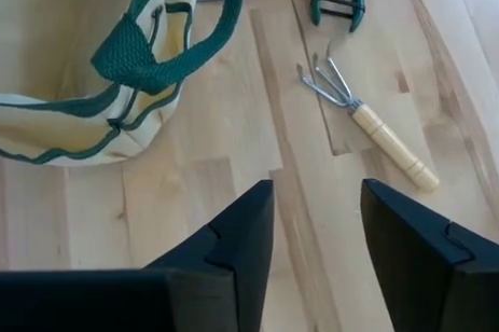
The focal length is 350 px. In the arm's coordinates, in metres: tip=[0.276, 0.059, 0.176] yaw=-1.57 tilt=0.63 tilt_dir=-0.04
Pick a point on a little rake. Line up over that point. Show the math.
Little rake: at (363, 119)
Spot straight below the gripper: (298, 220)
Gap right in the picture ≈ 0.057 m
Gap up in the picture ≈ 0.085 m
Picture right, in the arm's axes = (cos(yaw), sin(yaw)) = (cos(-1.57), sin(-1.57)) = (0.001, -1.000)
Picture up, in the arm's axes = (-sin(yaw), cos(yaw)) = (1.000, 0.001)
Move = gap right · picture right + gap up · picture up = 0.057 · (0.001, -1.000) + 0.085 · (1.000, 0.001) = (0.085, -0.057) m
Target = tip + move = (0.276, 0.059) + (0.085, -0.057) = (0.361, 0.002) m
Length of the move = √(0.085² + (-0.057)²) = 0.102 m
Lined up to begin with (within 0.02 m)? 0.102 ≥ 0.02, so no
